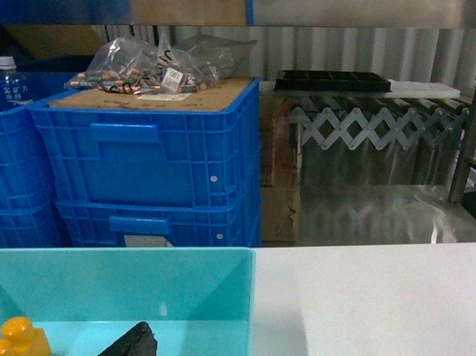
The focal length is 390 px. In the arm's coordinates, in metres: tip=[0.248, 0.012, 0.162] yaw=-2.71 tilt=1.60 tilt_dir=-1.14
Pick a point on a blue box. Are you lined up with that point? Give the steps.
Blue box: at (238, 314)
Going straight down, the gripper lands: below the picture
Gap right in the picture ≈ -0.054 m
Gap up in the picture ≈ 0.288 m
Picture right, in the arm's axes = (cos(yaw), sin(yaw)) = (cos(-2.71), sin(-2.71)) = (-0.908, -0.418)
Picture up, in the arm's axes = (-sin(yaw), cos(yaw)) = (0.418, -0.908)
Move = gap right × picture right + gap up × picture up = -0.054 × (-0.908, -0.418) + 0.288 × (0.418, -0.908) = (0.169, -0.239) m
New position = tip + move = (0.248, 0.012) + (0.169, -0.239) = (0.417, -0.227) m
Distance to move = √(0.169² + (-0.239)²) = 0.293 m
Lined up (within 0.02 m)? 0.293 ≥ 0.02, so no
